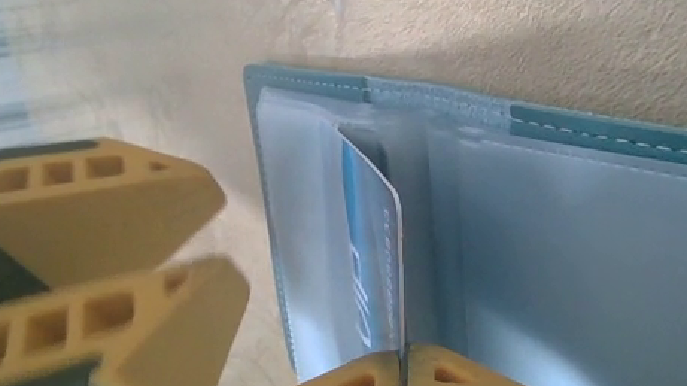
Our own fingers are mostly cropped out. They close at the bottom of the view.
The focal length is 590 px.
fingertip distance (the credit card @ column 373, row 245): 3 cm
